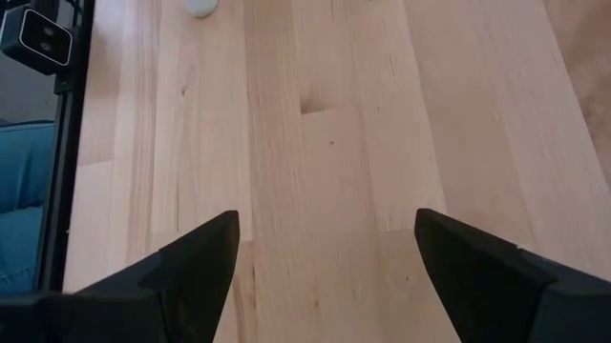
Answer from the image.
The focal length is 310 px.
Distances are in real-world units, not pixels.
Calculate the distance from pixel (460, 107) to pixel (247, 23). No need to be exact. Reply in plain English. Around 0.20m.
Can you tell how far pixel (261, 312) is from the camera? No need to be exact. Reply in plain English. I'd say 0.22m.
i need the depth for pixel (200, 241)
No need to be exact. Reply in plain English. Around 0.08m.
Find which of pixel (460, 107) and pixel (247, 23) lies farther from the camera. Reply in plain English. Pixel (247, 23) is further away.
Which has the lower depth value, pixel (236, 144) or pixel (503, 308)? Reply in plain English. Closer: pixel (503, 308)
